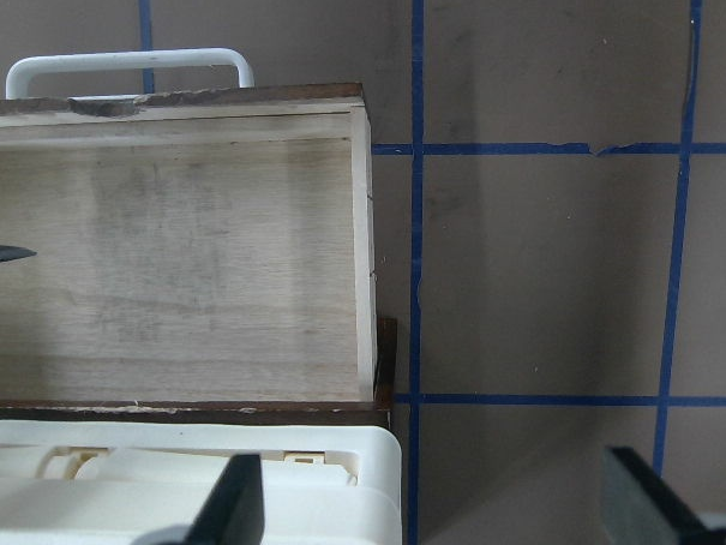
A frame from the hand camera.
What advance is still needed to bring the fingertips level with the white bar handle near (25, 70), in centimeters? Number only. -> 22.4
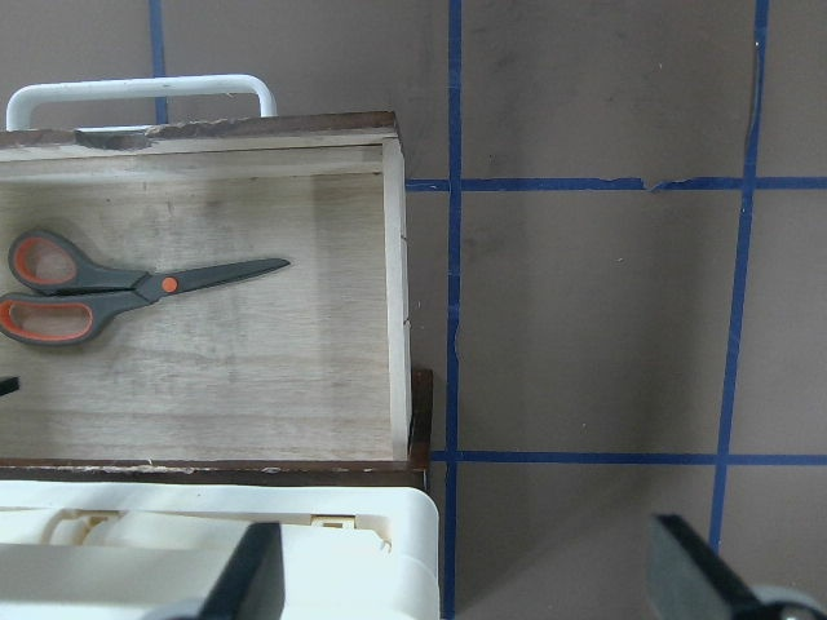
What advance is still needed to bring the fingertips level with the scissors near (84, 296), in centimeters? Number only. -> 23.8
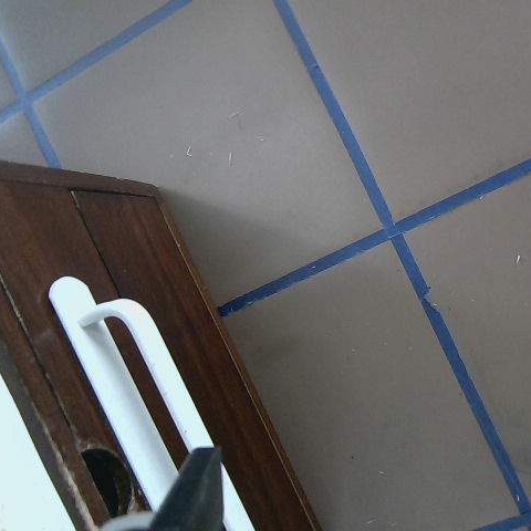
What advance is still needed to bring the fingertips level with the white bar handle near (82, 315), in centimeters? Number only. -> 9.8
